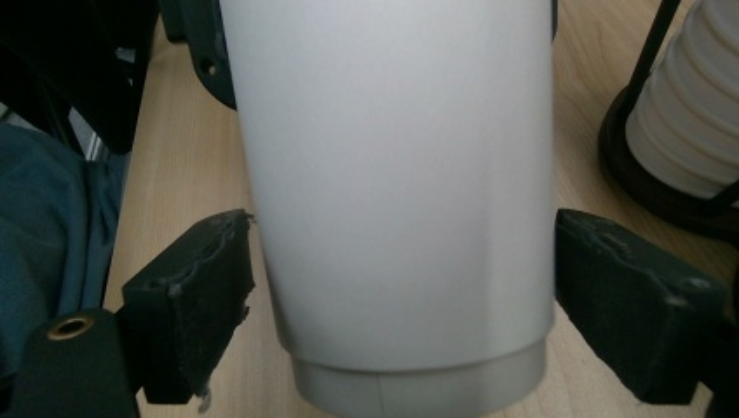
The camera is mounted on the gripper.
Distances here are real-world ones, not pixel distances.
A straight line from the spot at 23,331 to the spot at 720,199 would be 33.6cm long.
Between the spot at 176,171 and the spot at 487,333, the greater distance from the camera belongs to the spot at 176,171.
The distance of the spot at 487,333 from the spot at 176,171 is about 25.5cm.
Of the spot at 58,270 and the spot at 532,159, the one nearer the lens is the spot at 532,159.
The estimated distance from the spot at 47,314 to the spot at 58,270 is 2.6cm.
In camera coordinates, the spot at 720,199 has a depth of 16.5cm.
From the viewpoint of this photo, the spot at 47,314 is 20.4cm away.
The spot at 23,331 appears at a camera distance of 19.0cm.
